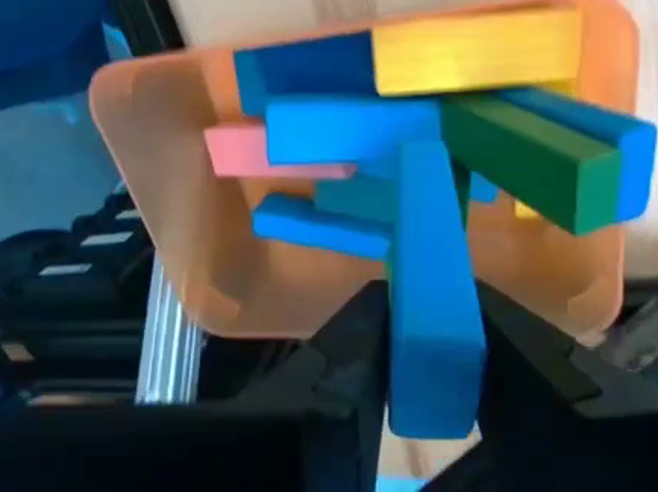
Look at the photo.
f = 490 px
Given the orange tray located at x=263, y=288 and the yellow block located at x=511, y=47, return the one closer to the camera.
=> The yellow block is nearer the lens.
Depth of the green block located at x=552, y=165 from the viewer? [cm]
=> 13.7cm.
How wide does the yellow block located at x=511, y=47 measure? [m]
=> Close to 0.023m.
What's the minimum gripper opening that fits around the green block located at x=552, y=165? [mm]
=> Maybe 24mm.
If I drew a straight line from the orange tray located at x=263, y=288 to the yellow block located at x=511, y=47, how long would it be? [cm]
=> It's about 16.7cm.
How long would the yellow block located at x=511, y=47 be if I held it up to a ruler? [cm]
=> It comes to about 6.8cm.
